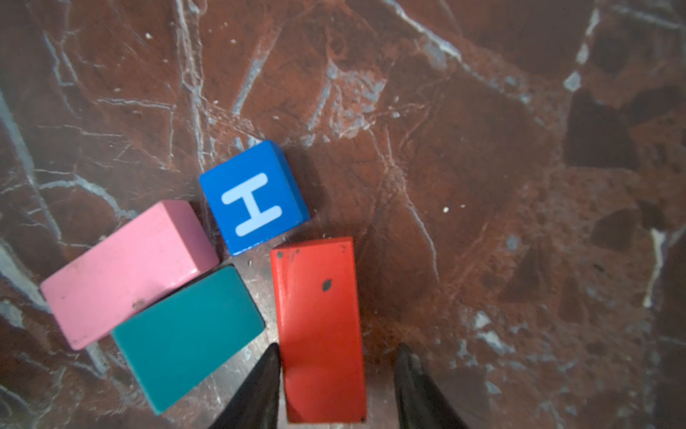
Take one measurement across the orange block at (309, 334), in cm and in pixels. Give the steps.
True size ≈ 2.9 cm
Edge pixels: (280, 337), (360, 329)
Apparent size = sqrt((360 - 280)^2 + (337 - 329)^2) = 80 px
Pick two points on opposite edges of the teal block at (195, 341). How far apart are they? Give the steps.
True size ≈ 2.9 cm
Edge pixels: (170, 296), (212, 371)
Apparent size = sqrt((212 - 170)^2 + (371 - 296)^2) = 86 px
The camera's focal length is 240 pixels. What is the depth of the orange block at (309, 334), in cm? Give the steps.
Depth = focal length * true size / apparent size = 240 * 2.9 / 80 = 8.7 cm
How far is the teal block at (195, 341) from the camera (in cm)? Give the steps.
Depth = focal length * true size / apparent size = 240 * 2.9 / 86 = 8.1 cm
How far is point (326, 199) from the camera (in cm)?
9.8
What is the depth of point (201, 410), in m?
0.106
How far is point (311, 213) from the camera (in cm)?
9.9
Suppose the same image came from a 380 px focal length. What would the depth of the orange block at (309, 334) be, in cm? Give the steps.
Depth = focal length * true size / apparent size = 380 * 2.9 / 80 = 13.8 cm
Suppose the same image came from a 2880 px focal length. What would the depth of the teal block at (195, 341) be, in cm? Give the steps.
Depth = focal length * true size / apparent size = 2880 * 2.9 / 86 = 97.1 cm
